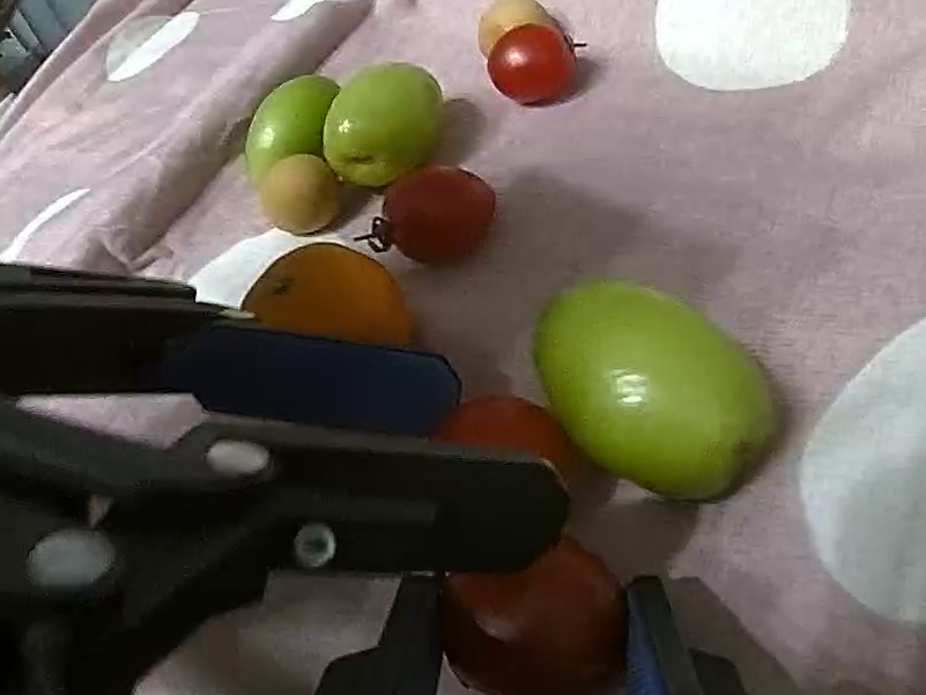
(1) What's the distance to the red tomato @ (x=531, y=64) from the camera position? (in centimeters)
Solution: approximately 21.5 cm
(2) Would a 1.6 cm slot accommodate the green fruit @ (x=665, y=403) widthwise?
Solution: no
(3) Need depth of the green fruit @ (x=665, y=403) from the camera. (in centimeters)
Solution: approximately 12.4 cm
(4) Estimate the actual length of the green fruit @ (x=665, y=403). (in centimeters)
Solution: approximately 5.1 cm
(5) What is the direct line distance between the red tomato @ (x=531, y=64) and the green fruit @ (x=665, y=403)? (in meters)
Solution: approximately 0.149 m
